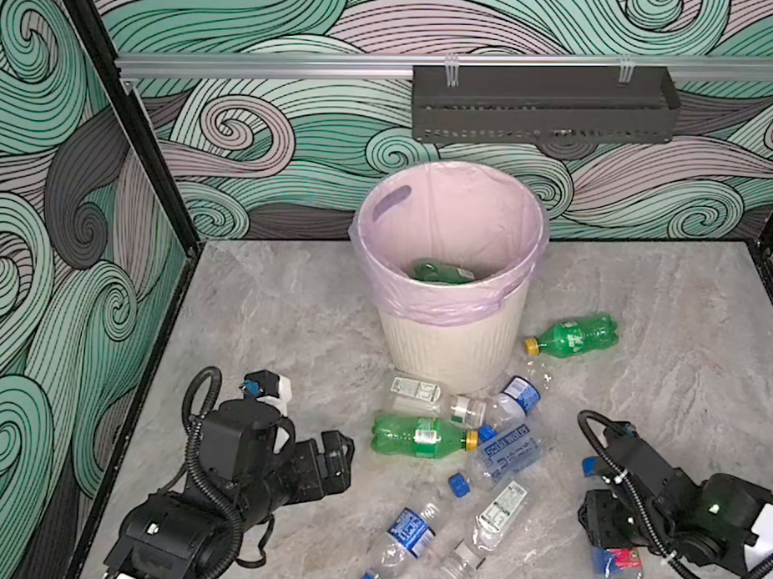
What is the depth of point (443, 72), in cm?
95.1
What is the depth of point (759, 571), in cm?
52.1
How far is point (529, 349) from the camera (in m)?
1.03
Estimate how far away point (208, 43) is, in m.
0.96
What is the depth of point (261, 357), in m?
1.07
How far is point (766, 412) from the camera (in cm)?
98.8
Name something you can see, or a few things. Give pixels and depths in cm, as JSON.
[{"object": "white ribbed waste bin", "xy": [469, 354], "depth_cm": 91.5}, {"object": "green bottle near bin", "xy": [596, 333], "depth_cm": 103.3}]
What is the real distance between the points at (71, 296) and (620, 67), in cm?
90.4
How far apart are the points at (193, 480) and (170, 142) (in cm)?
75.9
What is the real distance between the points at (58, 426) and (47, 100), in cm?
46.2
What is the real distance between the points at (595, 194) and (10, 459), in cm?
102.9
